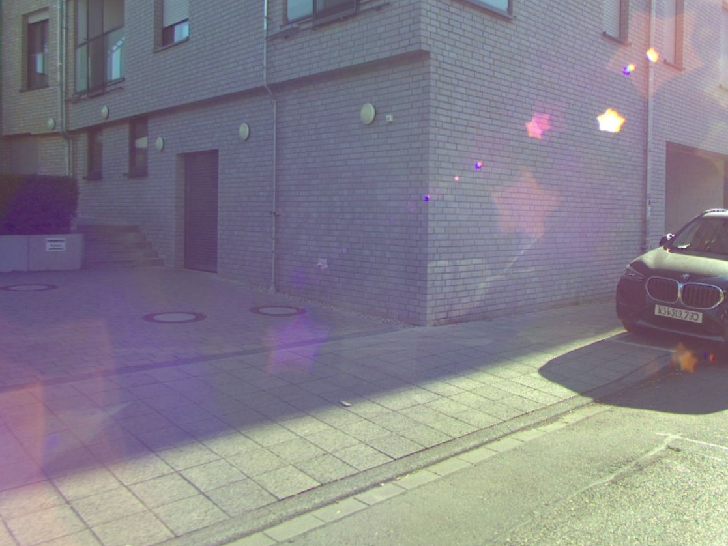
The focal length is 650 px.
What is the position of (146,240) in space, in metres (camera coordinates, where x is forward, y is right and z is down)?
(13.54, -4.56, -0.67)

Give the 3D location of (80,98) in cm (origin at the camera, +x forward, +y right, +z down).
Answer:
(1543, -686, -408)

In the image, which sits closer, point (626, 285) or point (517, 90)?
point (626, 285)

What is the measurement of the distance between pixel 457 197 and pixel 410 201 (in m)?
0.64

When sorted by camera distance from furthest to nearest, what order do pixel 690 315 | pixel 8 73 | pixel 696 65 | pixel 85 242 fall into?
pixel 8 73, pixel 696 65, pixel 85 242, pixel 690 315

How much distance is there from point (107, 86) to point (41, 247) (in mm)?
4515

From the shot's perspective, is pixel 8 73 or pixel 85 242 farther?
pixel 8 73

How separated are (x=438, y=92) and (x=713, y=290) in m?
3.79

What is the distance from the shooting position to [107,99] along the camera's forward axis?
562 inches

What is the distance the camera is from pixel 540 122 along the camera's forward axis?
31.6 ft

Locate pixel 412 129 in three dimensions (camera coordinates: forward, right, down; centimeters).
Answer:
(808, 61, -174)

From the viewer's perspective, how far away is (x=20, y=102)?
17.2m

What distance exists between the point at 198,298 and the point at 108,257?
4594 millimetres

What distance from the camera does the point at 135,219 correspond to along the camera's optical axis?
1393cm

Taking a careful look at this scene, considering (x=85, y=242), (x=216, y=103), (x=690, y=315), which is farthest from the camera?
(x=85, y=242)

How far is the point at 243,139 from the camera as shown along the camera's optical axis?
10.8 metres

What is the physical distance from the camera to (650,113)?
1210 cm

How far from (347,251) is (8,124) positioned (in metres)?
13.4

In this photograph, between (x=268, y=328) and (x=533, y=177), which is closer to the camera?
(x=268, y=328)

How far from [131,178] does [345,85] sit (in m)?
6.99

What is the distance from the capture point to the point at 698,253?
303 inches

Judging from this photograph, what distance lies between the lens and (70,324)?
707 cm

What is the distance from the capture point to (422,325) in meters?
8.02
